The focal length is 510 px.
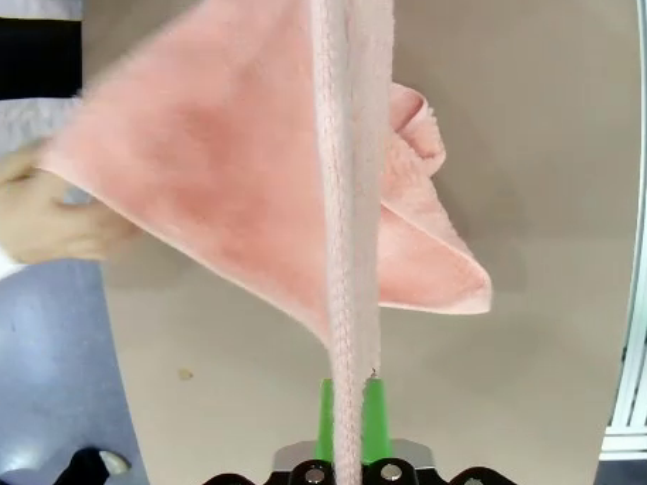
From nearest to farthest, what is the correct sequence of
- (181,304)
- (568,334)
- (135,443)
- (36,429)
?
(568,334), (181,304), (135,443), (36,429)

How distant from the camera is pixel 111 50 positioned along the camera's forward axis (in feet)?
1.708

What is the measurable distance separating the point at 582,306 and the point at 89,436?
6.542ft

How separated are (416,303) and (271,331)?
0.588ft

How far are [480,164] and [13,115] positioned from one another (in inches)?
18.57

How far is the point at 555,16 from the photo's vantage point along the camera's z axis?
1.346 ft

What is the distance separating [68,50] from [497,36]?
46.0cm

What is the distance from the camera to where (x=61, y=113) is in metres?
0.520

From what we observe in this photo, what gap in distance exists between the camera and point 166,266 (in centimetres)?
56.4

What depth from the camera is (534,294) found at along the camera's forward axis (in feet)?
1.555

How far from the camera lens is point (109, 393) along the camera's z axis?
1.768 m

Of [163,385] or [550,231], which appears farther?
[163,385]

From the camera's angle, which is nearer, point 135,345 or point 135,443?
point 135,345

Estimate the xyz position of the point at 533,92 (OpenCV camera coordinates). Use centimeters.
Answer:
(19.1, -14.1, 43.3)

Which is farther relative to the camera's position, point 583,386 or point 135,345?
point 135,345

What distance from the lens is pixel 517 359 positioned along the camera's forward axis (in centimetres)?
49.2

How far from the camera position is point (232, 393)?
22.95 inches

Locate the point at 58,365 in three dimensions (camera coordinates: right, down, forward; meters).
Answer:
(-1.055, 0.470, 1.808)

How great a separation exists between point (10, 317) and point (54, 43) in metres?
1.742

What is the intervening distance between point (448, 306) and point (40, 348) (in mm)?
1894

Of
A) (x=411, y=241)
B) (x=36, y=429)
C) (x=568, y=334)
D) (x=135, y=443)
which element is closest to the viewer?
(x=411, y=241)

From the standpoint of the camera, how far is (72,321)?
1.736 metres

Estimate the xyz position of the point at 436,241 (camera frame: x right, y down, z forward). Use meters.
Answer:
(0.095, -0.002, 0.426)
